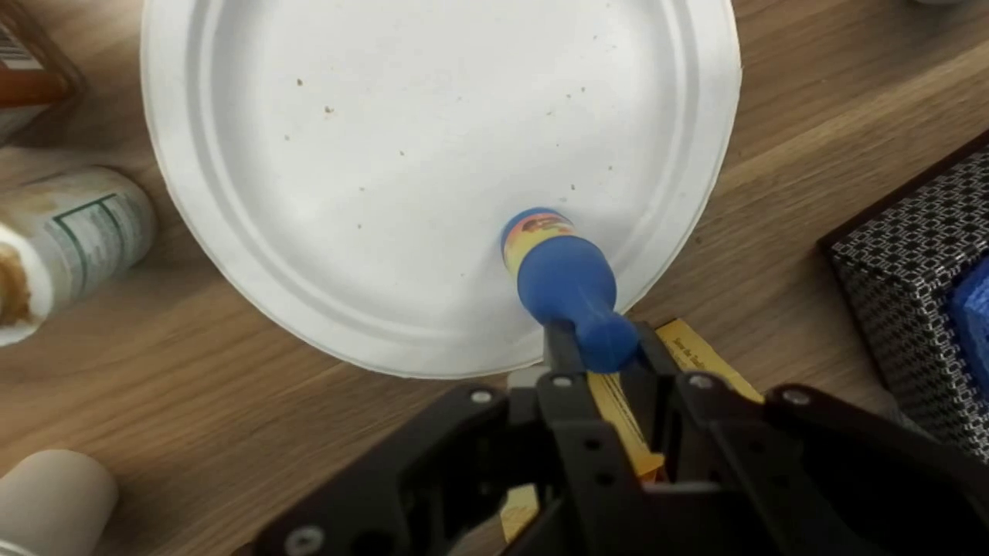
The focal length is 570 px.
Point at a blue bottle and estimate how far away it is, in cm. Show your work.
Location: (558, 267)
Edges: (538, 321), (603, 256)
Apparent size = sqrt((603 - 538)**2 + (321 - 256)**2) = 92 px
True size ~ 3.0 cm
Distance from the camera = focal length * true size / apparent size = 570 * 3.0 / 92 = 18.6 cm
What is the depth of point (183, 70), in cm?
19.5
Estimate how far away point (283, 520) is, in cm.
8.7
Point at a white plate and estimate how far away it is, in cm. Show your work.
Location: (368, 124)
Edges: (169, 189), (711, 189)
Apparent size = 711 - 169 = 542 px
True size ~ 21.2 cm
Distance from the camera = focal length * true size / apparent size = 570 * 21.2 / 542 = 22.3 cm
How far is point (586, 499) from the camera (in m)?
0.084
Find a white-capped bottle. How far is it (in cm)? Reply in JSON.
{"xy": [77, 217], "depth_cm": 18.1}
